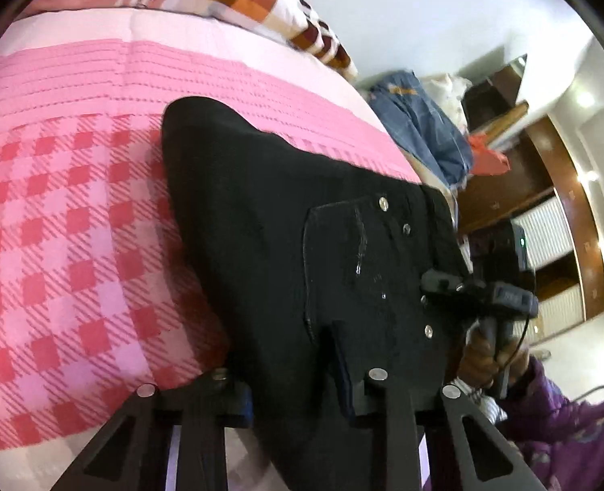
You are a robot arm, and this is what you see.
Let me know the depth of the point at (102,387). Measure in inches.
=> Maybe 2.6in.
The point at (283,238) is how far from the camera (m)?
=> About 0.122m.
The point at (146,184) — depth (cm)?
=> Its depth is about 11.8cm.
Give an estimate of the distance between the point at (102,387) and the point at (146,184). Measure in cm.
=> About 10.7cm apart.
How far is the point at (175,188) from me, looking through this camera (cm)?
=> 10.4cm from the camera.
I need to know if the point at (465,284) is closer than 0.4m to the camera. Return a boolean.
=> true
